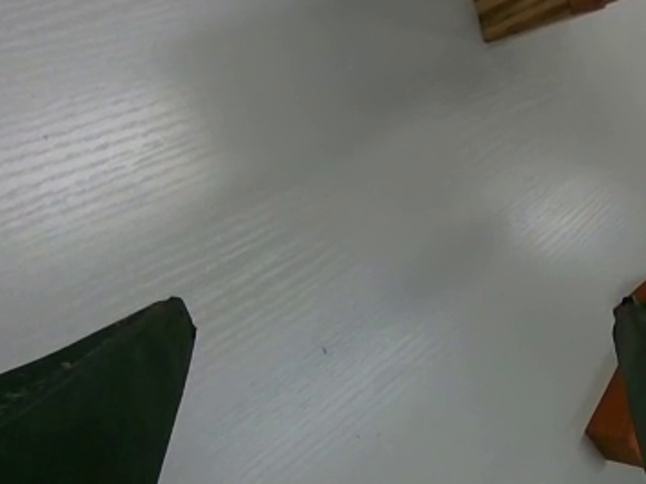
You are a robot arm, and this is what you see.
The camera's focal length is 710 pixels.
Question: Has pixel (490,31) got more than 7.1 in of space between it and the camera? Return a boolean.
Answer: True

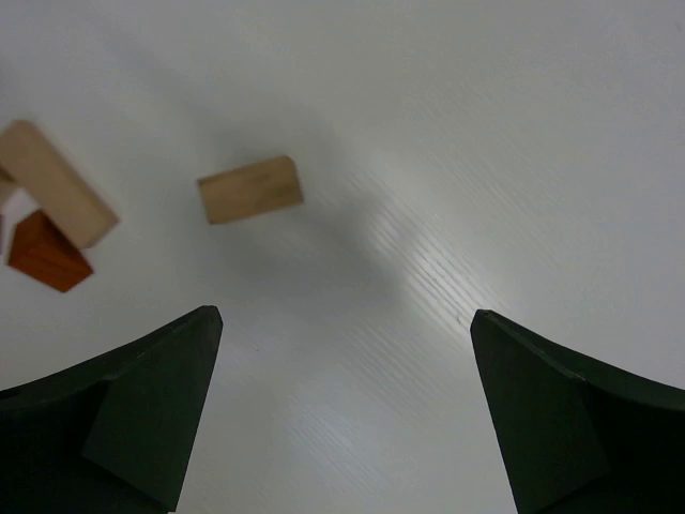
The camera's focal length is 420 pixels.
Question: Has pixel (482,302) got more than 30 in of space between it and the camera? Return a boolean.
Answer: False

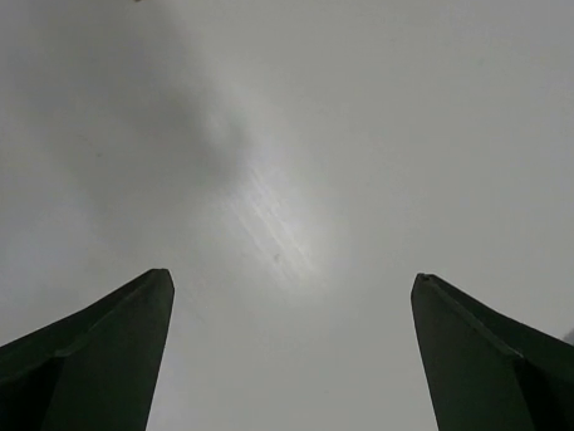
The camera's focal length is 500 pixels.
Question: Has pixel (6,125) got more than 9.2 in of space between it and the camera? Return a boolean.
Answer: True

